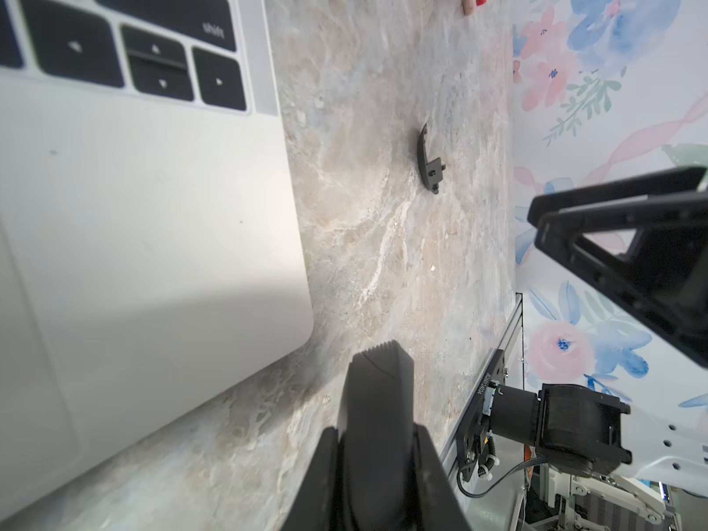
Q1. Is the point at (152,418) nearer to the camera than the curved black mouse cover at pixel (432,167), or the other way round?
A1. The point at (152,418).

Q2. For this image, is the point at (296,402) less than 7.1 cm away from the camera?
A2. No.

Q3. how far the curved black mouse cover at pixel (432,167) from the point at (292,441)
A3. Approx. 21.9 cm.

Q4. How far does the camera sit from the point at (292,441)?
A4. Approx. 14.7 cm.

Q5. What depth would a depth sensor at the camera report for the point at (84,331)?
A5. Approx. 8.5 cm.

Q6. What's nearer the camera in this picture, the point at (522,379) or the point at (291,127)?
A6. The point at (291,127).

Q7. How far off is the point at (152,418) from the point at (291,127)?
A7. Approx. 12.2 cm.

Q8. How far is the point at (84,331) located from the point at (522,379)?
A8. Approx. 76.4 cm.

